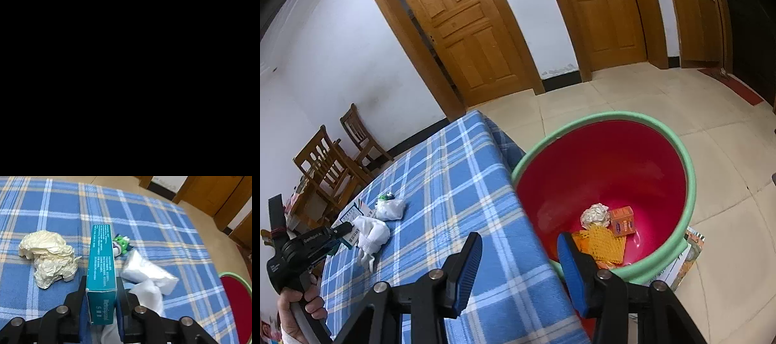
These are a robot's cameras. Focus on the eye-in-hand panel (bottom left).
| the teal cardboard box at [102, 269] - width (metres) | 0.02 |
| camera-to-teal cardboard box at [102, 269] distance (metres) | 0.11 |
